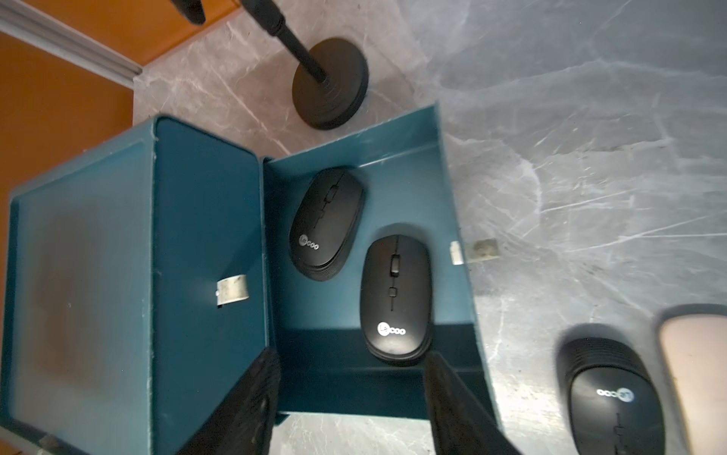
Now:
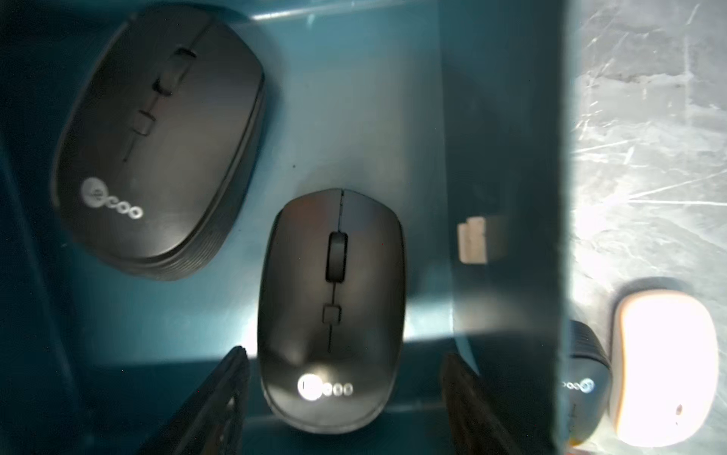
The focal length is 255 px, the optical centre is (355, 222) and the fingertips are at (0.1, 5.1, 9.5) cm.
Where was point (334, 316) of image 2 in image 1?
[394, 293]
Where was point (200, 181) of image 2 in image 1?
[338, 234]
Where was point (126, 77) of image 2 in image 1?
[314, 198]
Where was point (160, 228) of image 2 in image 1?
[324, 253]
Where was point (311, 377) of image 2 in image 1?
[383, 323]
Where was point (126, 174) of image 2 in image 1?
[314, 232]
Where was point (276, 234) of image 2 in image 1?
[367, 257]
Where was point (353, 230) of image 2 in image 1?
[403, 253]
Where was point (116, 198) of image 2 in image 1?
[310, 241]
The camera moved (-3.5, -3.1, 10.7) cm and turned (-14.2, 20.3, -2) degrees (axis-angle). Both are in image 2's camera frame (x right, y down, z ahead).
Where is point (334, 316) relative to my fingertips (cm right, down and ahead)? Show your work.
In image 1: (394, 293)
Lens distortion: small
With the camera's turn undone = (394, 293) rotated by (14.2, -20.3, 2) degrees = (301, 228)
Disparity in y = 228 - 316 = -88 px
Pixels from centre = 228 - 222 = 6 px
Depth = (focal length * move down - pixels from centre * move ahead) / disparity = (255 * (-3.1) - 6 * 10.7) / (-88) = (-790.5 - 64.2) / (-88) = -854.7 / (-88) = 9.7 cm
Right of the camera ~ -0.8 cm
Down from the camera ~ 3.3 cm
Offset = (right, down, depth) - fingertips = (-0.8, 3.3, 9.7) - (0.1, 5.1, 9.5) = (-0.9, -1.8, 0.2) cm
Between the fingers? maybe
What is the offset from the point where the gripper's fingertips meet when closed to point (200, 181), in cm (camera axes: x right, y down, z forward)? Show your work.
In image 1: (338, 234)
Lens distortion: small
With the camera's turn undone = (338, 234) rotated by (14.2, -20.3, 2) degrees = (240, 165)
Disparity in x = 240 - 200 = 40 px
Pixels from centre = 240 - 355 = -115 px
Depth = (focal length * move right - pixels from centre * move ahead) / disparity = (255 * (-3.5) - (-115) * 10.7) / 40 = (-892.5 - (-1230.5)) / 40 = 338 / 40 = 8.4 cm
Right of the camera = (x - centre x) * depth / focal length = (200 - 355) * 8.4 / 255 = -5.1 cm
Down from the camera = (y - centre y) * depth / focal length = (181 - 222) * 8.4 / 255 = -1.4 cm
Offset = (right, down, depth) - fingertips = (-5.1, -1.4, 8.4) - (0.1, 5.1, 9.5) = (-5.2, -6.5, -1.1) cm
Between the fingers? no
